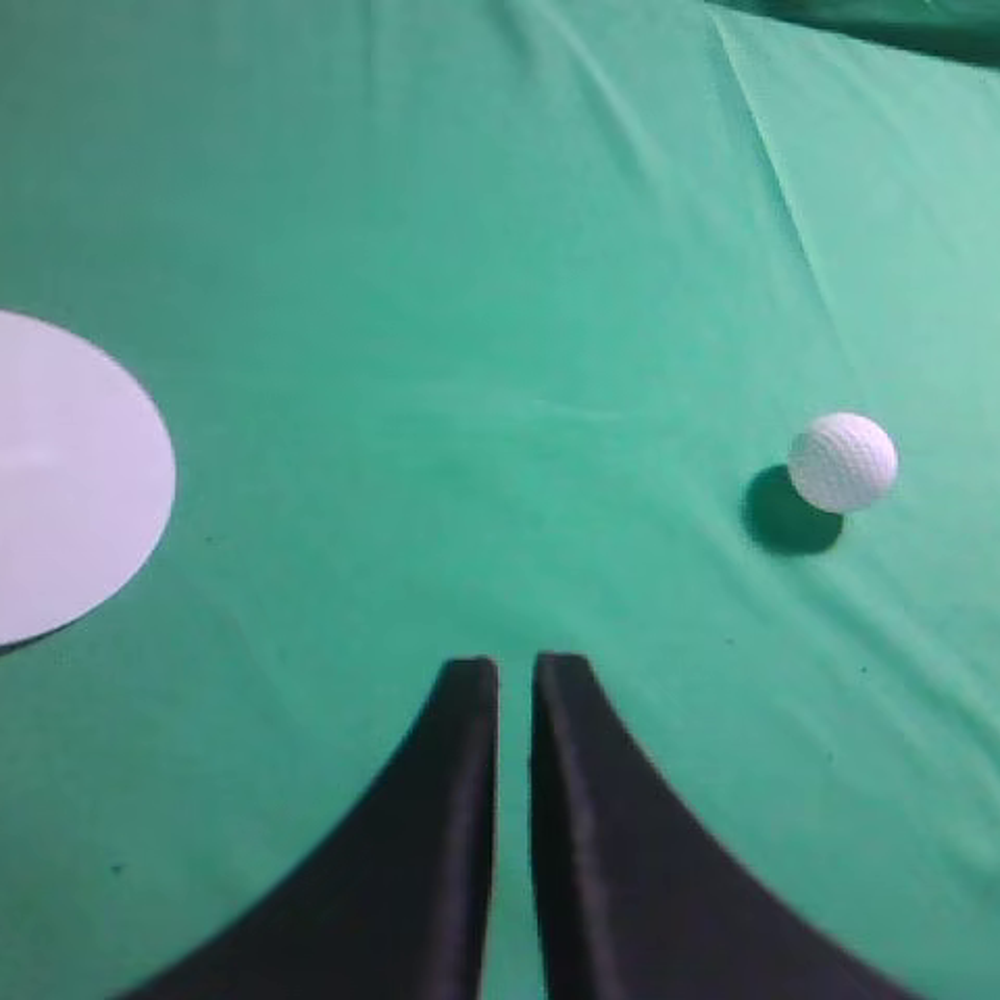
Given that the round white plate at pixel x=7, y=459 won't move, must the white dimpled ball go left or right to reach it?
left
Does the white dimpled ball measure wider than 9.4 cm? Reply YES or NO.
NO
